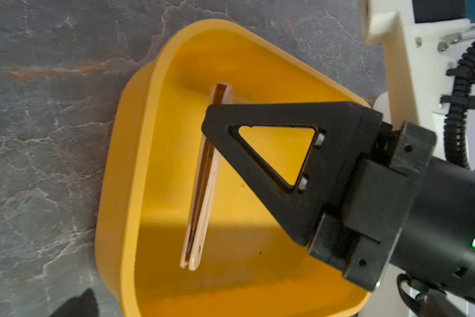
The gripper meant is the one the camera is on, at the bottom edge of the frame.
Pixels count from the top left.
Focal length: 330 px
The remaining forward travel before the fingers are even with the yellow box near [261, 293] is 11 cm.
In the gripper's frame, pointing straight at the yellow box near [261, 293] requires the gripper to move down.
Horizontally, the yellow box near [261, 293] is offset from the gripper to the right.
